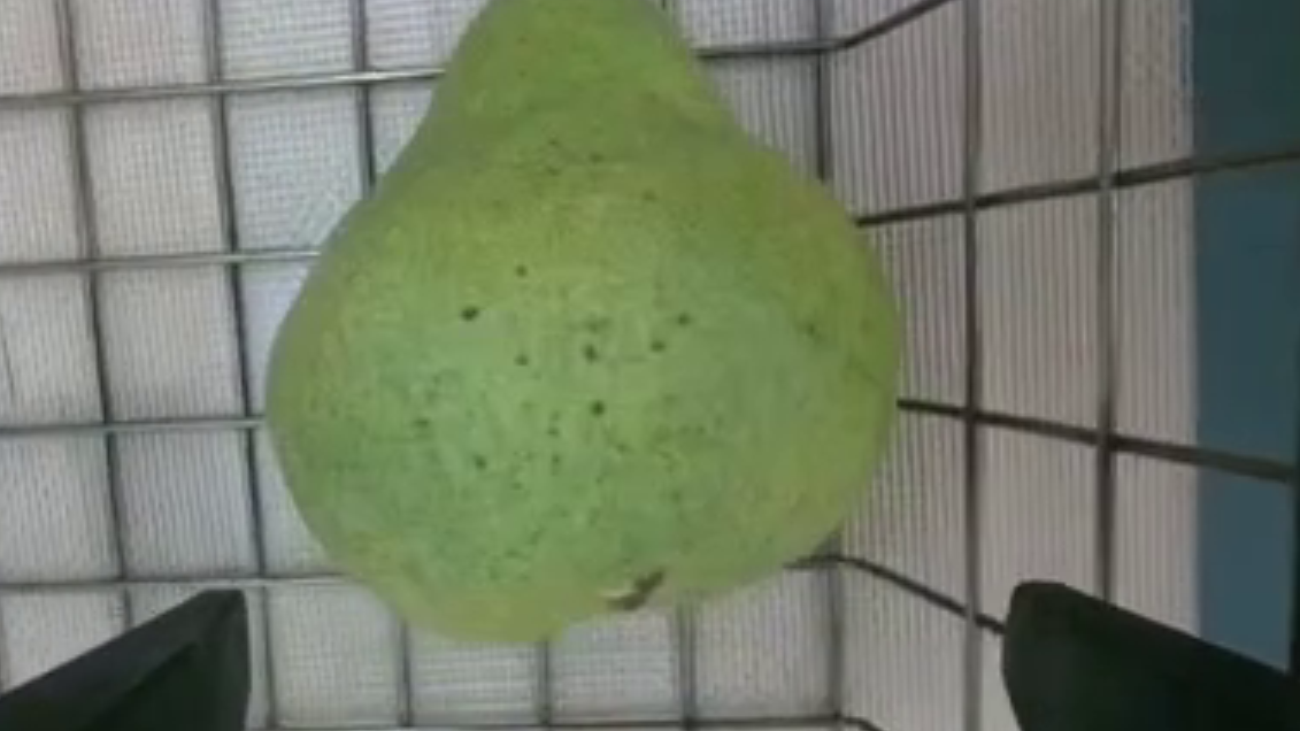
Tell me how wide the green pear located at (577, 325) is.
7.0 centimetres
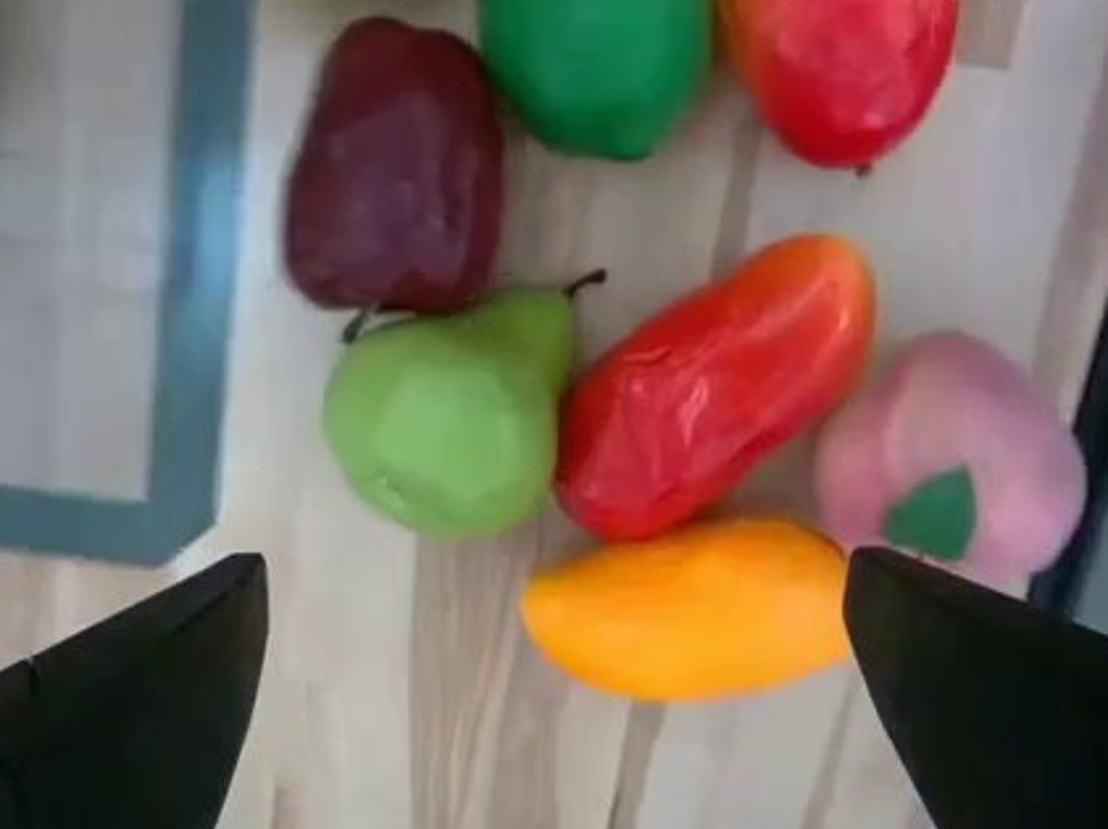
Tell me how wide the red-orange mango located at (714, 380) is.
5.1 centimetres
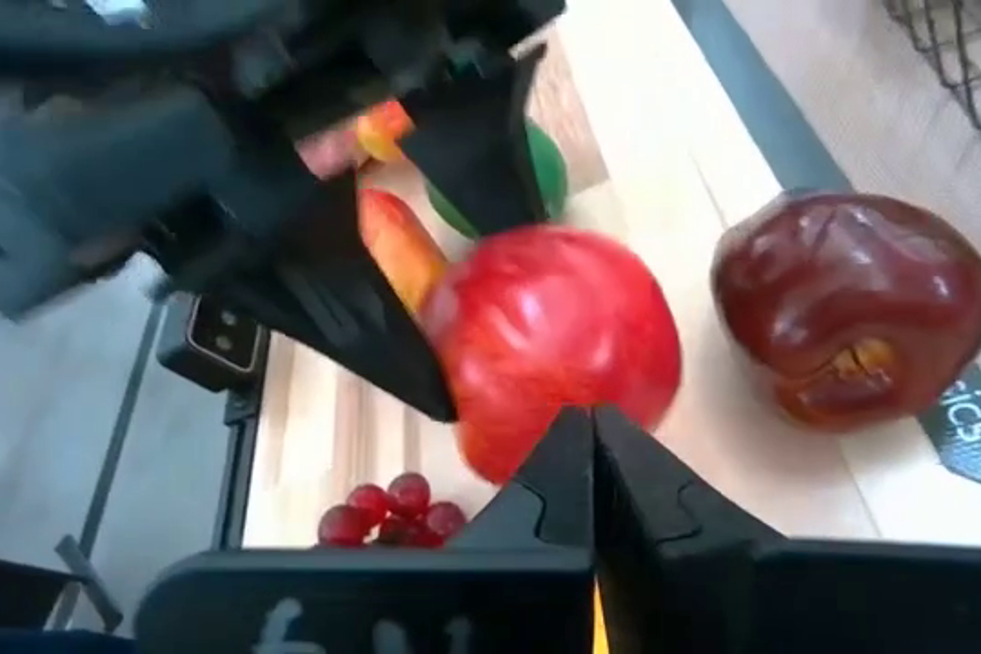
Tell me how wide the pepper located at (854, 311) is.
6.5 centimetres
